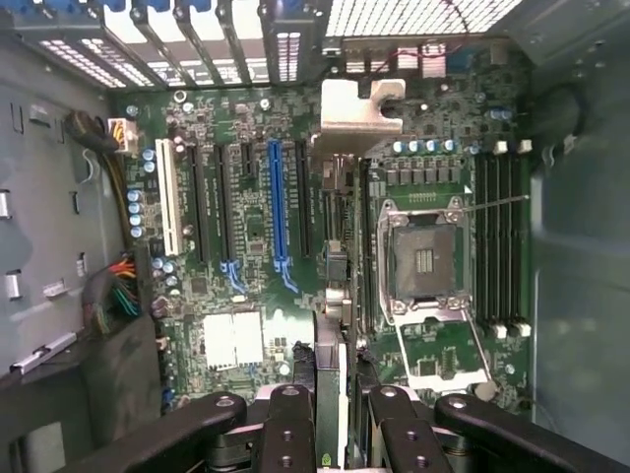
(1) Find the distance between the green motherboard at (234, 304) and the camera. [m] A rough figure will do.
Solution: The green motherboard at (234, 304) sits about 0.31 meters away.
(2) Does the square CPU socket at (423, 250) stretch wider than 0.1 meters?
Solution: No.
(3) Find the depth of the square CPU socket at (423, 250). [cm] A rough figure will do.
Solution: About 31 centimeters.
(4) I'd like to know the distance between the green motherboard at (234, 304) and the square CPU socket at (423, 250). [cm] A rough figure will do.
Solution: 16 centimeters or so.
